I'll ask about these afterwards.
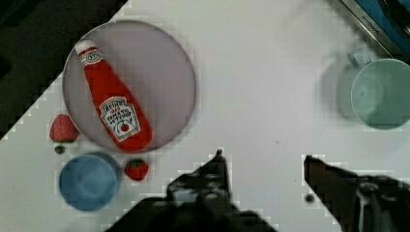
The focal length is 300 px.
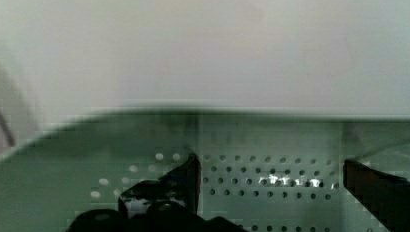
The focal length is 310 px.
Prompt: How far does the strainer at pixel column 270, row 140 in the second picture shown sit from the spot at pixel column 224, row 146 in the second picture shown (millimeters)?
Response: 27 mm

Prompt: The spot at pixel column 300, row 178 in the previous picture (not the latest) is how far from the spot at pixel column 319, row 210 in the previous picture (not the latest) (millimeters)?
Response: 73 mm

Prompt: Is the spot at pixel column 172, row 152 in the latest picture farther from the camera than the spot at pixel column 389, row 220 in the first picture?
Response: yep

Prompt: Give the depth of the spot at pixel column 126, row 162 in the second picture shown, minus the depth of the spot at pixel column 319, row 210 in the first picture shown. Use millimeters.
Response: -401 mm

